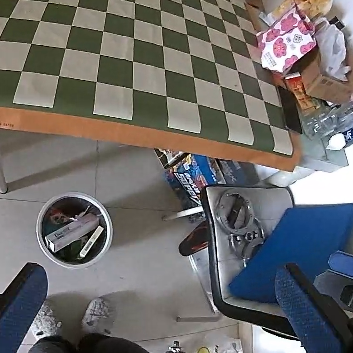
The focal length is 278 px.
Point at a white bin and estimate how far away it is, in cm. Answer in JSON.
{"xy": [49, 252], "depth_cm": 80.1}
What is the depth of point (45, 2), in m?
0.523
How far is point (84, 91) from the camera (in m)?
0.490
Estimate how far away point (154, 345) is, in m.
1.087
